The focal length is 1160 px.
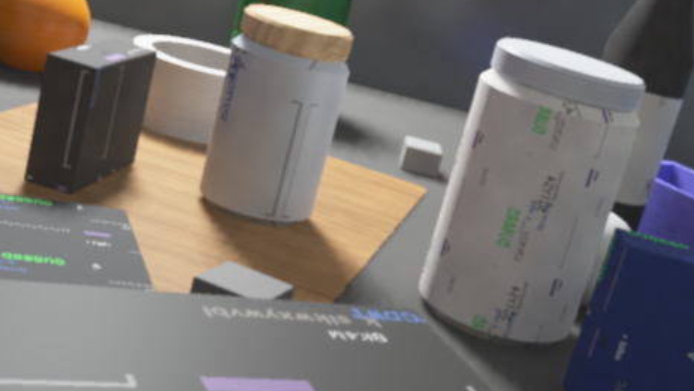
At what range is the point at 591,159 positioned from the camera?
544mm

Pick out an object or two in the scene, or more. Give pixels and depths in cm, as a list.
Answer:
- jar (531,194): 54.7 cm
- box (666,336): 50.6 cm

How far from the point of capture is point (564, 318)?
0.58m

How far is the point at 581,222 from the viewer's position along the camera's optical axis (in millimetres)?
555

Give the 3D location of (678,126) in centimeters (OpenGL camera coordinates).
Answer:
(34.0, 7.1, -117.0)

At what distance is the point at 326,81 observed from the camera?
2.064 ft

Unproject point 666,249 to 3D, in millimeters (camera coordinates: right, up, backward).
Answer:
(142, -24, -506)

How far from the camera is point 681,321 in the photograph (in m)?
0.50

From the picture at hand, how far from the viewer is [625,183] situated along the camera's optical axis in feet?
2.49

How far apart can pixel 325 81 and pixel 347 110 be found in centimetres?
38.5

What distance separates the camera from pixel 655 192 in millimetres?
802

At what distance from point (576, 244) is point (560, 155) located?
0.159ft

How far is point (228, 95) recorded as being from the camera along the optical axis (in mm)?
639
